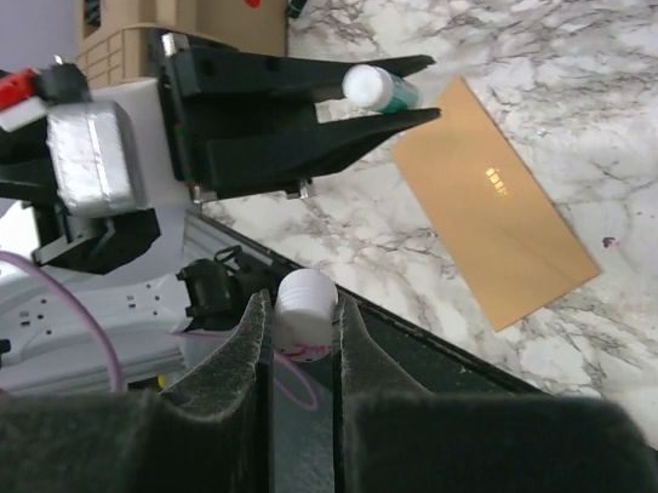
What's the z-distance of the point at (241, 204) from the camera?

75.5 cm

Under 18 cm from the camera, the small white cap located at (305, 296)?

yep

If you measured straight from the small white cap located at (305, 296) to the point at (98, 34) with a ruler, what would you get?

57.0 cm

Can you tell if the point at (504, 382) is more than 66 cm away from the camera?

nope

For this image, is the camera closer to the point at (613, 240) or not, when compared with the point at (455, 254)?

yep

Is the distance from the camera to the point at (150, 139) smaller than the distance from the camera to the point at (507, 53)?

yep

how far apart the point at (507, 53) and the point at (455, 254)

18.9 cm

